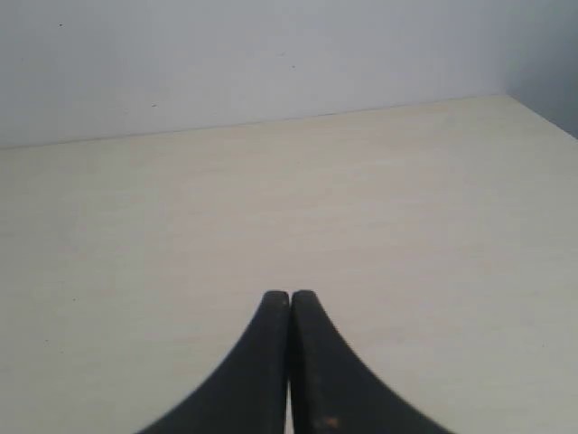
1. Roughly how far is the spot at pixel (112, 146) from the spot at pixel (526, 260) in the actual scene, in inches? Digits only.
21.2
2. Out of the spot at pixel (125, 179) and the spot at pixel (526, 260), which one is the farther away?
spot at pixel (125, 179)
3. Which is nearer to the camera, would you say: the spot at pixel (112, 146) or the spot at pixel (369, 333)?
spot at pixel (369, 333)
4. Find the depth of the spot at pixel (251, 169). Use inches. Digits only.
21.8
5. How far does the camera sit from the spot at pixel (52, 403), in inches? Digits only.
11.8
